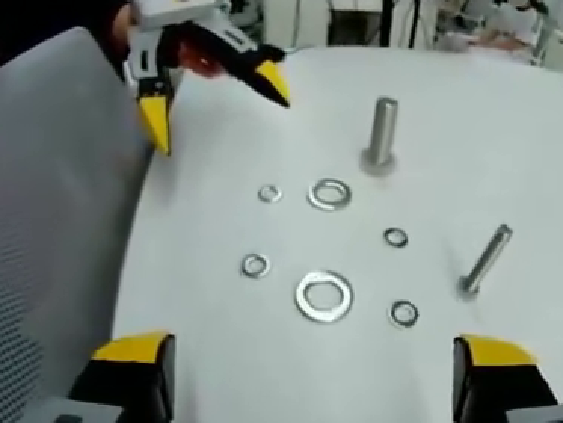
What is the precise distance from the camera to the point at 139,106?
24.4 cm

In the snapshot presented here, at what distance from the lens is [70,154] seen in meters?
0.209

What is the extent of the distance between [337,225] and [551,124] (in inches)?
17.47

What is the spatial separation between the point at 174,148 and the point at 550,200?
40.1 cm

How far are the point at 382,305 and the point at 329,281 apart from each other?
0.123 ft

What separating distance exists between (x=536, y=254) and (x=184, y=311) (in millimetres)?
271

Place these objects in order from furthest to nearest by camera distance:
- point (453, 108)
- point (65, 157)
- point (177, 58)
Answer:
point (453, 108) > point (177, 58) > point (65, 157)

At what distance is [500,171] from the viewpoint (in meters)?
0.279

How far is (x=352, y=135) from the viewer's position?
0.328m

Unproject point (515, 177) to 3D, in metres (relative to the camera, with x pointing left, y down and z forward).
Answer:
(-0.246, -0.034, 0.272)

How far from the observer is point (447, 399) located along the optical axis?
137 mm

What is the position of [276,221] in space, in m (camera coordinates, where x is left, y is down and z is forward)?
(0.003, 0.007, 0.241)

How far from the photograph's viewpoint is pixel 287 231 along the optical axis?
0.234 m

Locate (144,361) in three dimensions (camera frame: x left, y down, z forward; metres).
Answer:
(0.040, 0.043, 0.079)

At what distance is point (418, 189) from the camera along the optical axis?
262 mm

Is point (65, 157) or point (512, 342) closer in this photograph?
point (512, 342)

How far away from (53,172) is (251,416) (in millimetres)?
204

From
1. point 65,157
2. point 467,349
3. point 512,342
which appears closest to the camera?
point 467,349

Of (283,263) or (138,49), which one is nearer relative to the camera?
(283,263)

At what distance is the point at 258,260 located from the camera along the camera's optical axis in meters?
0.216

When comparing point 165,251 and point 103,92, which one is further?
point 103,92

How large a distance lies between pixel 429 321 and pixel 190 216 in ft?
0.620

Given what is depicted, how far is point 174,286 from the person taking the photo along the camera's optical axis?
20.2 centimetres
